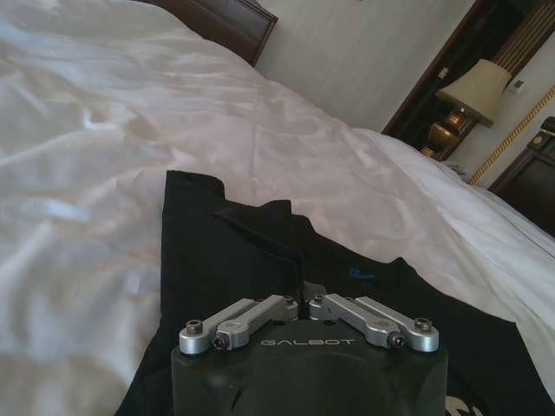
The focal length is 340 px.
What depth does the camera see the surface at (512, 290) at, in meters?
Close to 0.74 m.
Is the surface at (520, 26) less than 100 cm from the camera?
no
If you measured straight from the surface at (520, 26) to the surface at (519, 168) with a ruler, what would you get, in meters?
Just about 1.25 m.
